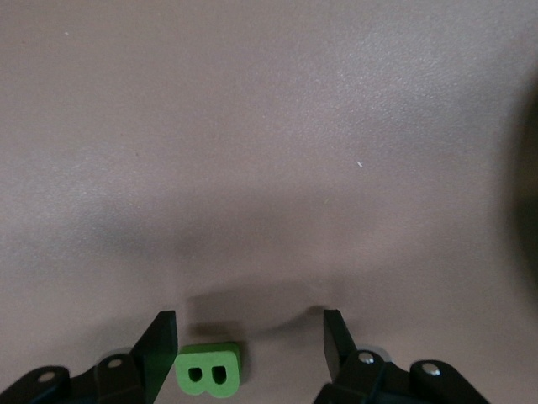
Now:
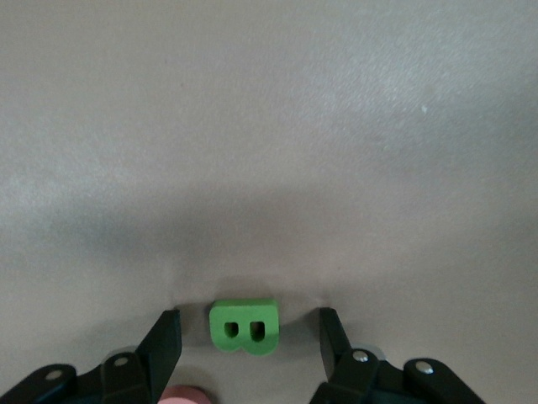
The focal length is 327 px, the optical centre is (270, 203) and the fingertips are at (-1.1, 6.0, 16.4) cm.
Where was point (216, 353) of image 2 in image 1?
[183, 395]
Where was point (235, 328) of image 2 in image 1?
[198, 373]
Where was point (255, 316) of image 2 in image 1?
[216, 362]
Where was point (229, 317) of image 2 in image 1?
[193, 363]
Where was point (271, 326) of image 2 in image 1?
[231, 371]
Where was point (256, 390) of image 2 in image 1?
out of view
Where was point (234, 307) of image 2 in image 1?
[196, 354]
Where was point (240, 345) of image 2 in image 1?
[205, 388]
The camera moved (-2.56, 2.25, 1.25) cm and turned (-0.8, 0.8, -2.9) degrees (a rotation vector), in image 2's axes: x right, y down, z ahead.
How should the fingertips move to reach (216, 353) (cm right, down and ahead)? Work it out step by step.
Match in image 1: (183, 395)
Lens distortion: small
With the camera's turn undone = (183, 395) rotated by (0.8, -0.8, 2.9) degrees = (169, 385)
Disparity in x = 169 - 216 = -47 px
Pixels from centre = 169 - 270 = -101 px
Depth = (focal length × move right - pixels from centre × move ahead) / disparity = (327 × (-2.56) - (-101) × 1.25) / (-47) = (-837.12 - (-126.25)) / (-47) = -710.87 / (-47) = 15.1 cm
Right of the camera = (x - centre x) × depth / focal length = (216 - 270) × 15.1 / 327 = -2.5 cm
Down from the camera = (y - centre y) × depth / focal length = (353 - 203) × 15.1 / 327 = 6.9 cm
From the fingertips = (right, down, depth) - fingertips = (-2.5, 6.9, 15.1) - (-1.1, 6.0, 16.4) = (-1.4, 0.9, -1.3) cm
Between the fingers? yes
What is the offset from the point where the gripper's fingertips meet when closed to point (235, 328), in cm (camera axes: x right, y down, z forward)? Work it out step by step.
Match in image 1: (198, 373)
Lens distortion: small
With the camera's turn undone = (198, 373) rotated by (0.8, -0.8, 2.9) degrees = (185, 364)
Disparity in x = 185 - 235 = -50 px
Pixels from centre = 185 - 270 = -85 px
Depth = (focal length × move right - pixels from centre × move ahead) / disparity = (327 × (-2.56) - (-85) × 1.25) / (-50) = (-837.12 - (-106.25)) / (-50) = -730.87 / (-50) = 14.6 cm
Right of the camera = (x - centre x) × depth / focal length = (235 - 270) × 14.6 / 327 = -1.6 cm
Down from the camera = (y - centre y) × depth / focal length = (328 - 203) × 14.6 / 327 = 5.6 cm
From the fingertips = (right, down, depth) - fingertips = (-1.6, 5.6, 14.6) - (-1.1, 6.0, 16.4) = (-0.5, -0.4, -1.8) cm
Between the fingers? yes
